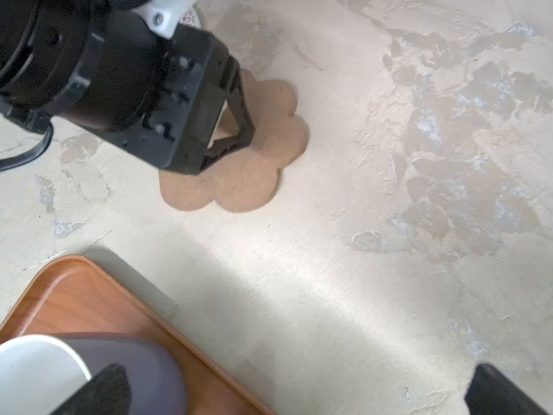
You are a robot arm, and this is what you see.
Measured sideways from the fingers, the position of the tray near (74,298) is 7 inches to the left.
From where the picture was taken, the tray near (74,298) is about 10 inches away.
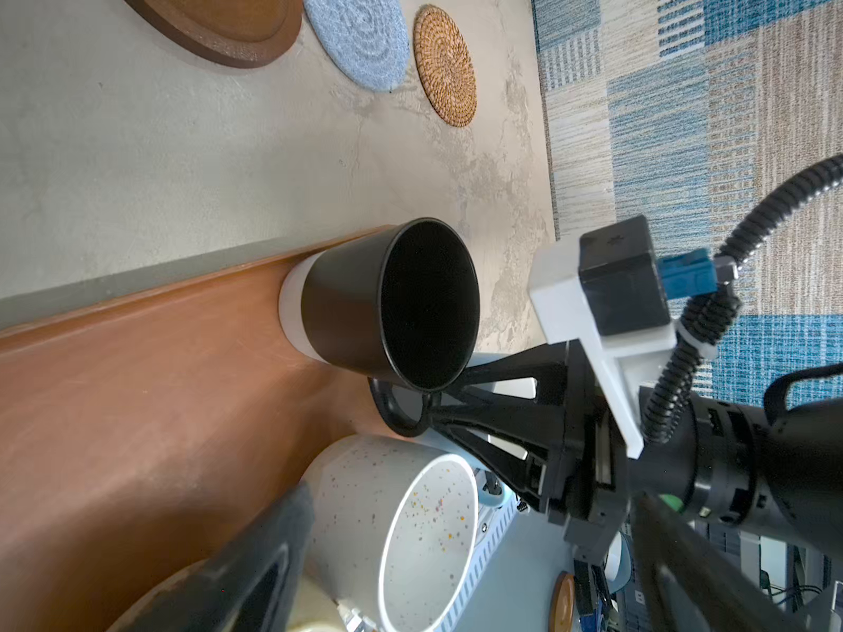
Measured sideways from the fingers, the position of the cork flower coaster near (439,45) is 1 inch to the left.
From where the picture was taken, the cork flower coaster near (439,45) is about 14 inches away.
